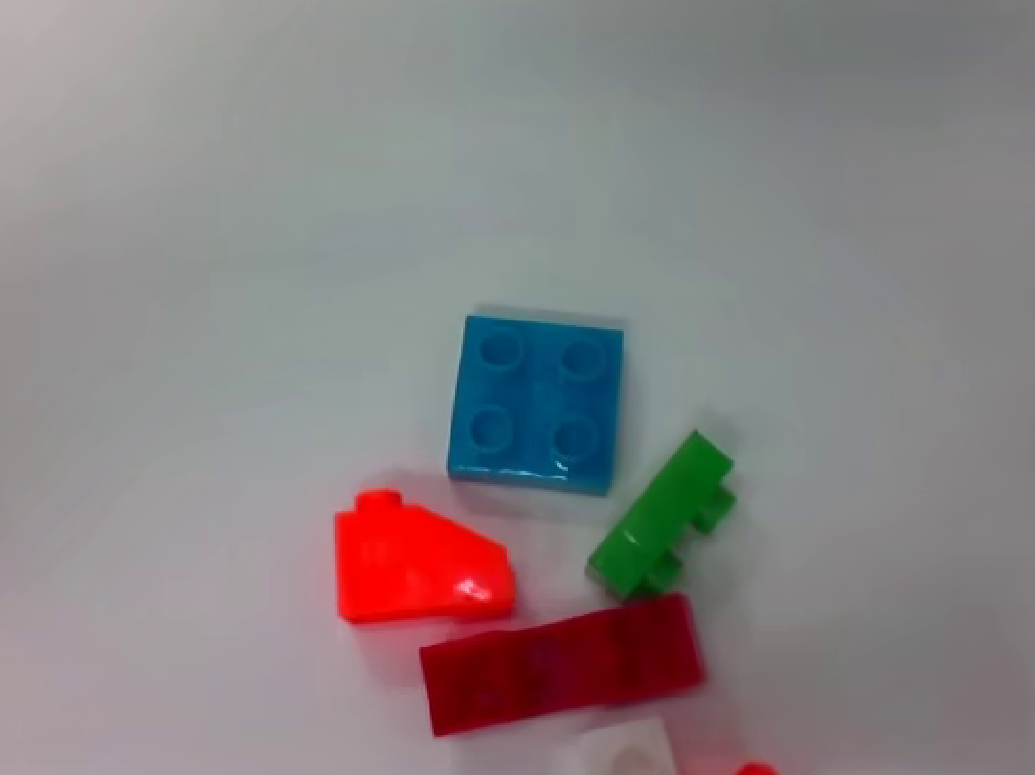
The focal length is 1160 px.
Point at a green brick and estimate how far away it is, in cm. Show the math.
Position in the image: (664, 513)
Endpoints: (612, 594), (725, 453)
Size in pixels = sqrt((725 - 612)^2 + (594 - 453)^2) = 181 px
Physical size ≈ 3.2 cm
Distance from the camera = focal length * physical size / size in pixels = 1160 * 3.2 / 181 = 20.5 cm
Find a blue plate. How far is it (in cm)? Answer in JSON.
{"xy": [540, 402], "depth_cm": 21.9}
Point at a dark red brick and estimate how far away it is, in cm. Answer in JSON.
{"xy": [563, 661], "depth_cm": 20.3}
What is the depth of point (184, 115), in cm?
25.4
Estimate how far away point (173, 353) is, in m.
0.24
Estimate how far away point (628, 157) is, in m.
0.24
